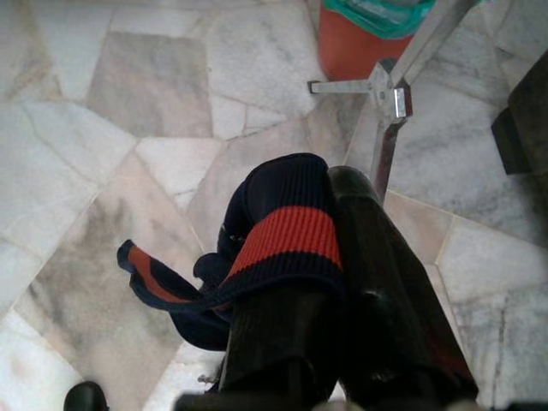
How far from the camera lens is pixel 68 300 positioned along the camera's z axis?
2.155 ft

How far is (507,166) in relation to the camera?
0.755 metres

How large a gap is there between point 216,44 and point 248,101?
165 millimetres

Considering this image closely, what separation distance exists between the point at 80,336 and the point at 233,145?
472 mm

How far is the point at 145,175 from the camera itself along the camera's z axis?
722mm

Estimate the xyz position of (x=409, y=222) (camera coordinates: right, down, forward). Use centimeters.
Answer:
(28.1, 4.6, 72.6)

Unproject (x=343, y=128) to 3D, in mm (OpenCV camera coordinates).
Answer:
(150, -159, 763)

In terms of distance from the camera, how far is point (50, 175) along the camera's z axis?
0.714m

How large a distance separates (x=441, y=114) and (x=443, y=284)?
381mm

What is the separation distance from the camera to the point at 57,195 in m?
0.705

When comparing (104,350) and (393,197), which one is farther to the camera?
(393,197)

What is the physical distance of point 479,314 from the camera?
0.691m

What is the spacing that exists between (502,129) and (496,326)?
1.355 feet

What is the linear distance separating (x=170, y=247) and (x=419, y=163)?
21.91 inches

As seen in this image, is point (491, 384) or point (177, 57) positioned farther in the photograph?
point (177, 57)

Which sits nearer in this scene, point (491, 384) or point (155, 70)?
point (491, 384)

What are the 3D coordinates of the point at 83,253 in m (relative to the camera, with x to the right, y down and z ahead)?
(-0.379, 0.106, 0.678)

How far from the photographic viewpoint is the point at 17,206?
0.697 metres

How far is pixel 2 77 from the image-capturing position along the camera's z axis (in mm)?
767

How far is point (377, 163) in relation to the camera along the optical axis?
501mm

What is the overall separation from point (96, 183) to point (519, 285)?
896mm
